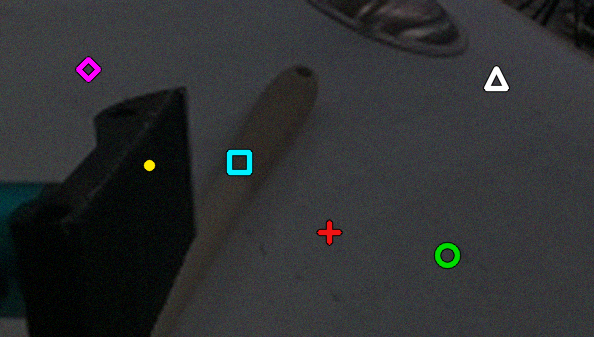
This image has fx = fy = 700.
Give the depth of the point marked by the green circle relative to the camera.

Depth: 29.1 cm.

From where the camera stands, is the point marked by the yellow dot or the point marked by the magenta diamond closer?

Going with the point marked by the yellow dot.

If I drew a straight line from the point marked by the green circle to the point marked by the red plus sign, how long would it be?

The distance is about 5.4 cm.

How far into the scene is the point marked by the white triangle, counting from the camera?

Close to 48.1 cm.

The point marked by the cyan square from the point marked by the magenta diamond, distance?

Straight line: 8.3 cm.

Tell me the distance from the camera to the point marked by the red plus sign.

I'd say 27.4 cm.

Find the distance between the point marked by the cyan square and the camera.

Somewhere near 27.7 cm.

